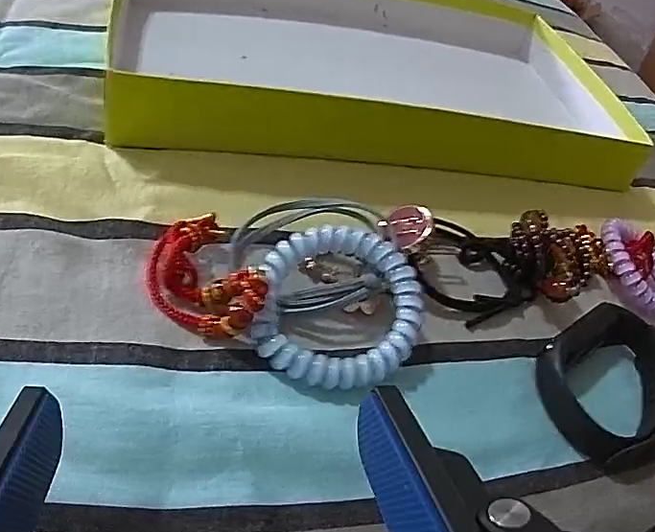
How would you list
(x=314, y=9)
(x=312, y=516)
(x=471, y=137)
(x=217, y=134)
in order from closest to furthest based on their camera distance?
(x=312, y=516), (x=217, y=134), (x=471, y=137), (x=314, y=9)

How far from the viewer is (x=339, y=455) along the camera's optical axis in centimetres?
16.0

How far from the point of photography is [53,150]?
0.684ft

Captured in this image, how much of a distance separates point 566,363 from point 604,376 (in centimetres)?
2.9

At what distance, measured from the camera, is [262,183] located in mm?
229

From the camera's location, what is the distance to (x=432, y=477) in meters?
0.091

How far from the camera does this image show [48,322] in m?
0.161

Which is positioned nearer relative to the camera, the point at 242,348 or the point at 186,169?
the point at 242,348

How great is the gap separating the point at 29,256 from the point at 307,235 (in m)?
0.091

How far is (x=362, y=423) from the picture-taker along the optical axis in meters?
0.122

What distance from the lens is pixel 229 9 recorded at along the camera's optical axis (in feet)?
1.065

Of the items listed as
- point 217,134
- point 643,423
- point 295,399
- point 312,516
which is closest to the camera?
point 312,516

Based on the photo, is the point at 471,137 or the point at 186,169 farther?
the point at 471,137

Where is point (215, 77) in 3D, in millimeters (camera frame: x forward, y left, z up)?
(270, 52, 91)

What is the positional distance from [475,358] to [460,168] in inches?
4.05

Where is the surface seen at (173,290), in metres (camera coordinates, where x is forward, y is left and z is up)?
(0.180, 0.048, -0.008)

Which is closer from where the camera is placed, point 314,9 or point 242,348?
point 242,348

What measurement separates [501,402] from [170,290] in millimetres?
115

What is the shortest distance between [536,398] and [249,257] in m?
0.112

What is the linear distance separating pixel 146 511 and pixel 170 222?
10.4 centimetres

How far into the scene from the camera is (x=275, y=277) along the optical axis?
0.182 m

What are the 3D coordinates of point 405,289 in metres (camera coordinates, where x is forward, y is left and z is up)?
(0.186, -0.025, -0.007)

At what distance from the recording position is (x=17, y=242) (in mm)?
176
